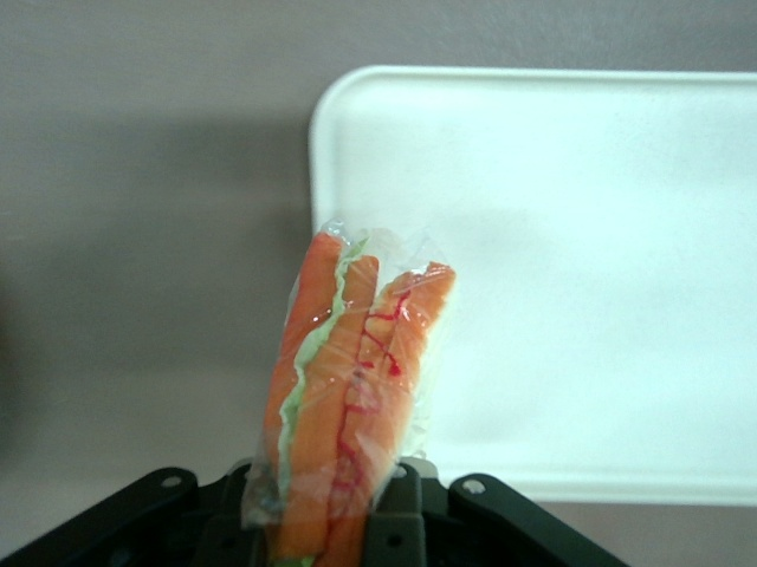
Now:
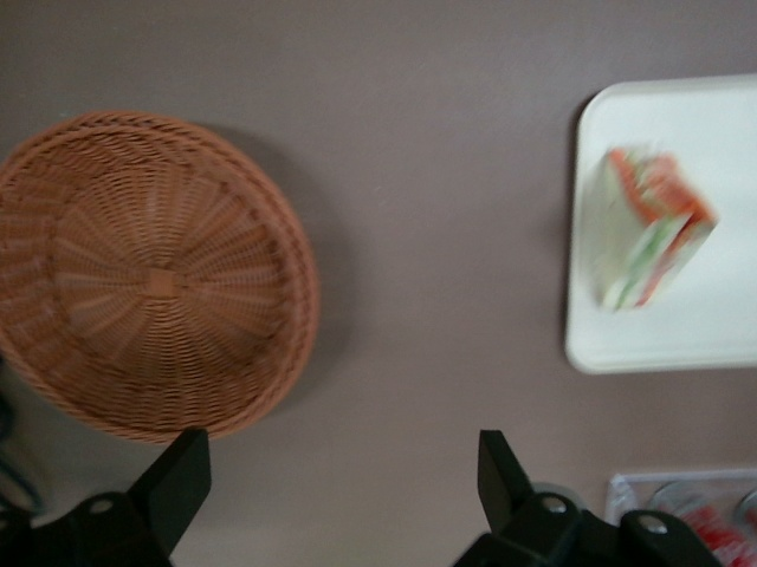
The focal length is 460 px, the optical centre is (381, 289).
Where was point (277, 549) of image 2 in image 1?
out of view
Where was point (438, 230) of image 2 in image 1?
[119, 287]
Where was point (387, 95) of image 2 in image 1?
out of view
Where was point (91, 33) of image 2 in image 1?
out of view
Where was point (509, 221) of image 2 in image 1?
[229, 281]
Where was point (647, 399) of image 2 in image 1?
hidden
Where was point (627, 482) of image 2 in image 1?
out of view
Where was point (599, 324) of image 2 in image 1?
hidden
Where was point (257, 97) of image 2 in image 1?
out of view
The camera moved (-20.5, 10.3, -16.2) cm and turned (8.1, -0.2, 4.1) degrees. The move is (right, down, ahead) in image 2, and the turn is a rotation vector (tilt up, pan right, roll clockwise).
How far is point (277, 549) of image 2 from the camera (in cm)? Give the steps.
In image 1: out of view, so can't triangulate
Depth by eye ≈ 52.9 cm
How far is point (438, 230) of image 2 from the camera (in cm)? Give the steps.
In image 1: (119, 287)
Lens distortion: small
Without the rotation = (119, 287) rotated by (-8.1, 0.2, -4.1) degrees = (121, 371)
Shift in x = 121 − 438 = -317 px
Pixels from centre = 121 − 381 = -260 px
Depth = (focal length × move right − pixels from centre × move ahead) ÷ shift = (460 × (-20.5) − (-260) × (-16.2)) ÷ (-317) = (-9430 − 4212) ÷ (-317) = -13642 ÷ (-317) = 43.0 cm
